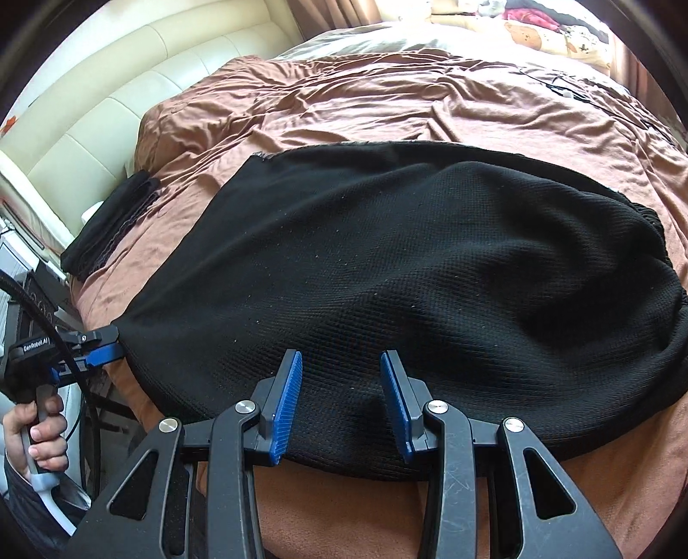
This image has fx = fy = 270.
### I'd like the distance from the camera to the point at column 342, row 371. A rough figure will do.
13 centimetres

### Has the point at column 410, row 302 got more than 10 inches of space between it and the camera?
nope

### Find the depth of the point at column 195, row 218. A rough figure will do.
34 centimetres

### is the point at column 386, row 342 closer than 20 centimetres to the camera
yep

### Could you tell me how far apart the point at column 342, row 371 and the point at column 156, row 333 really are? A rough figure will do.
17 centimetres

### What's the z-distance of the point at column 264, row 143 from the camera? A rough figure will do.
41 centimetres

